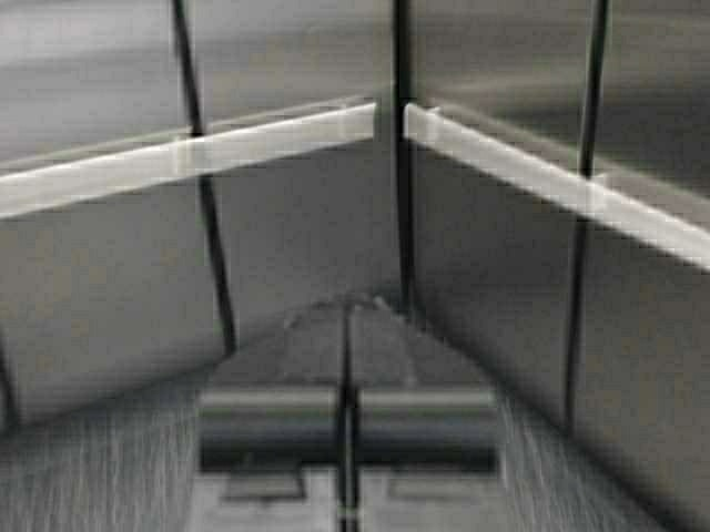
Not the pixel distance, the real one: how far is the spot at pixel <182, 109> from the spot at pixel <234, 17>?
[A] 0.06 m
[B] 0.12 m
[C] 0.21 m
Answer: C
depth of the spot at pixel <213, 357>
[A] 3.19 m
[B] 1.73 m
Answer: B
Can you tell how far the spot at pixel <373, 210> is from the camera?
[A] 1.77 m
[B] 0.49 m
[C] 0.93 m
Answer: A
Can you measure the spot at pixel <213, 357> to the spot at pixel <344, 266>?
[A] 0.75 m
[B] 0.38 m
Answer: B
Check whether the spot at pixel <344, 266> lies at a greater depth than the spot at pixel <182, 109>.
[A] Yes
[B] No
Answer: A
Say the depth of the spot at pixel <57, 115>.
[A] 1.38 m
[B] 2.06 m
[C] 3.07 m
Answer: A
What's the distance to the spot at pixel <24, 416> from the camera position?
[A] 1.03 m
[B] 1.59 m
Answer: B
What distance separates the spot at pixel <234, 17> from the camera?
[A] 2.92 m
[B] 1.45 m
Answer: B
